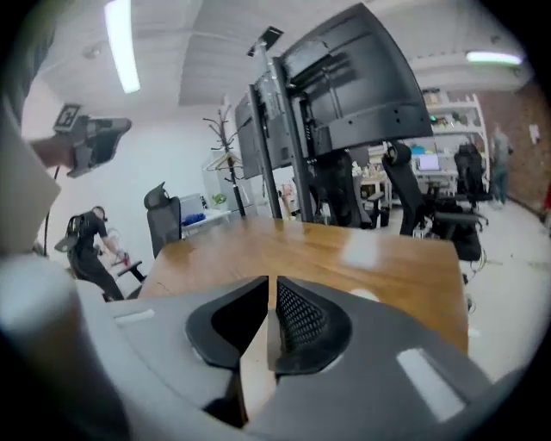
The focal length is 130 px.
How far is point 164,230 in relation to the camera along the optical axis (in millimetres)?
789

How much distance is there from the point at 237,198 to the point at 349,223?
0.955 m

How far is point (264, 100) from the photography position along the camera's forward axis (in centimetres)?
50.1

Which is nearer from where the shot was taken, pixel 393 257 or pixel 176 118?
pixel 393 257

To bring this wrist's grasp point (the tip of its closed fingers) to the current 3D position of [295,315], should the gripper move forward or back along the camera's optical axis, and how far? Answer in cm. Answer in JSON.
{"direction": "back", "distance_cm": 2.8}

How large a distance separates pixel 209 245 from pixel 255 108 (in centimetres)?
67.2

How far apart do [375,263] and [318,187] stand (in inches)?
36.62

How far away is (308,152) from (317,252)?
1.326ft

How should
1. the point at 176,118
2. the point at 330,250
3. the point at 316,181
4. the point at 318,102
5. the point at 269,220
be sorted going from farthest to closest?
the point at 176,118 → the point at 316,181 → the point at 269,220 → the point at 318,102 → the point at 330,250

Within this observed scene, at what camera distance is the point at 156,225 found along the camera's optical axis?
0.815 meters

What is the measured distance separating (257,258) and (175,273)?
0.257 metres

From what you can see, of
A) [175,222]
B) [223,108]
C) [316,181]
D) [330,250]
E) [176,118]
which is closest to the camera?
[330,250]

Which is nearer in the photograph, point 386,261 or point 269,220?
point 386,261

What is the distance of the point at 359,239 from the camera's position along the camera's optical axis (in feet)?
0.938

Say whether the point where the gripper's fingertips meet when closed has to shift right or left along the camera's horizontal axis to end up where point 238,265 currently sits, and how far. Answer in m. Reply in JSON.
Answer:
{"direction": "left", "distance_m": 0.083}

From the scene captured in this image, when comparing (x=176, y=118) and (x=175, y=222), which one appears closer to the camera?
(x=175, y=222)

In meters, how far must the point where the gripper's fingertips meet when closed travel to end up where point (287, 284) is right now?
0.021

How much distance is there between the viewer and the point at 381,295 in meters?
0.132

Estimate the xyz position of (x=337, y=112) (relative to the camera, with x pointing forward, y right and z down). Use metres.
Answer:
(0.362, 0.222, -0.373)

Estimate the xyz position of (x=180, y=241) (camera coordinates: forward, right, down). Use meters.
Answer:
(0.635, -0.540, 0.142)

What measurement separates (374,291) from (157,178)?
7.935 ft

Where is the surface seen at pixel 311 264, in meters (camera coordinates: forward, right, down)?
(0.248, 0.073, 0.098)

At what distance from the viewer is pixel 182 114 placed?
5.210ft

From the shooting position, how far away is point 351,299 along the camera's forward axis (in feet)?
0.212

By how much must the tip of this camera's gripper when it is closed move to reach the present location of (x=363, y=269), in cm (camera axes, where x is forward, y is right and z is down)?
(8.6, 16.3, 3.9)

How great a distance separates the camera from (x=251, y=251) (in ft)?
1.201

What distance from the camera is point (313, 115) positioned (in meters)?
0.438
